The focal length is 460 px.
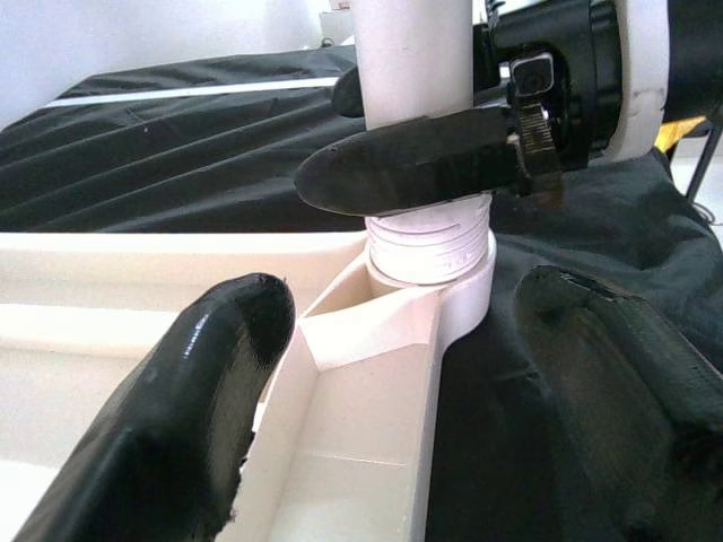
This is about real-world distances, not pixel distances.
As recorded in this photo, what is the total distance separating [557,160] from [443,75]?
46 millimetres

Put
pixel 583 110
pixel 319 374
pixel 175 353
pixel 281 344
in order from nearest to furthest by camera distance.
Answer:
pixel 175 353 < pixel 281 344 < pixel 583 110 < pixel 319 374

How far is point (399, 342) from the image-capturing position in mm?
213

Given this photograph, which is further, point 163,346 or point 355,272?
point 355,272

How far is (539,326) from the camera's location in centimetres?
8.9

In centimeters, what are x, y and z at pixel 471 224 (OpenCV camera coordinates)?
(4.4, -1.9, 19.2)

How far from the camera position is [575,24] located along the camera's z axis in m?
0.127

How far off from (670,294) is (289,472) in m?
0.209

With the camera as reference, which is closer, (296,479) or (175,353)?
(175,353)

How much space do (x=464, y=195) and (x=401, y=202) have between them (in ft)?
0.068

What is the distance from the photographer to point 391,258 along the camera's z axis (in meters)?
0.206

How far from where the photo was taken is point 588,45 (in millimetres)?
127

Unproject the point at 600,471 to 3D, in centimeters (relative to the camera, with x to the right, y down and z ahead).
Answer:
(3.6, 3.1, 6.9)

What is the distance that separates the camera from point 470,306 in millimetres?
219

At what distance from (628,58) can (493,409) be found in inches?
5.78

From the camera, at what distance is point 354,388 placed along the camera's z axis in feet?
0.675

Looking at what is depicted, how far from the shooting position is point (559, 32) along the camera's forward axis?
0.130 metres

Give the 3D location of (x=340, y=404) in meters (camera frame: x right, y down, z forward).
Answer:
(-0.011, 0.059, 0.201)

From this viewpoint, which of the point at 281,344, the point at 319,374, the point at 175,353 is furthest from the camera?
the point at 319,374

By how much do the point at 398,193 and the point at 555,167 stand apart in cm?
4.7

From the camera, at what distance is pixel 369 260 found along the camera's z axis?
0.225 metres

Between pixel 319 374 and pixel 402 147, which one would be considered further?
pixel 319 374

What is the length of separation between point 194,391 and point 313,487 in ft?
0.445
